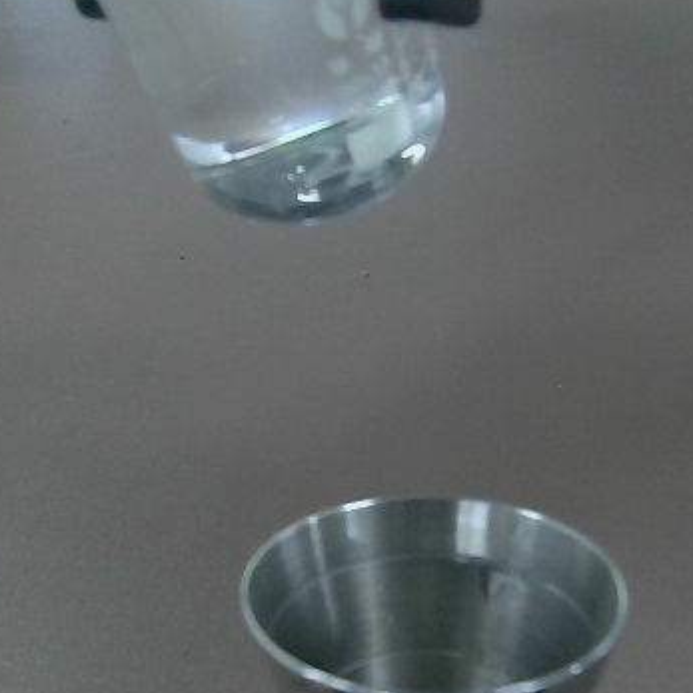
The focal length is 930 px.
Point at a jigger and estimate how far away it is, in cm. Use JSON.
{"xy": [436, 632], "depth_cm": 14.4}
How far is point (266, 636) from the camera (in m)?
0.12
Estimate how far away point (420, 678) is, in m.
0.14
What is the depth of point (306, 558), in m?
0.14
